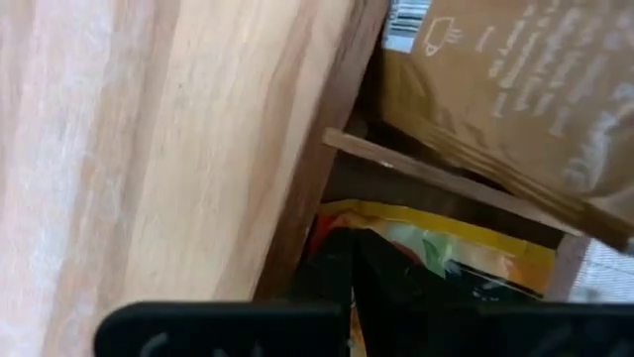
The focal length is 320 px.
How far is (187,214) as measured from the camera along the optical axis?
0.386 ft

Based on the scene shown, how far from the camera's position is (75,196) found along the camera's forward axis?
0.115 meters

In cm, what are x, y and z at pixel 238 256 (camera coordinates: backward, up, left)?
(-12.1, -2.9, 3.0)

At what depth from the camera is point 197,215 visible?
11.8cm

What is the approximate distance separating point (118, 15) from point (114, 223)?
73mm

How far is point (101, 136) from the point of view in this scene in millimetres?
113

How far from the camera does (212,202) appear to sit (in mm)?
117

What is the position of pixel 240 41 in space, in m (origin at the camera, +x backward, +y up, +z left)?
(-0.111, 0.048, 0.027)

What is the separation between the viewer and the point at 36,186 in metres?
0.113

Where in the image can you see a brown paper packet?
[515,90]

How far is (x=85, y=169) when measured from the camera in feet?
0.373

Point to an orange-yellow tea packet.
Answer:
(446, 249)

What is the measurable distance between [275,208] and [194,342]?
0.083 m

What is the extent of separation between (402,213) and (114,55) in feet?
0.380

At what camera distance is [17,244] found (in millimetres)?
115
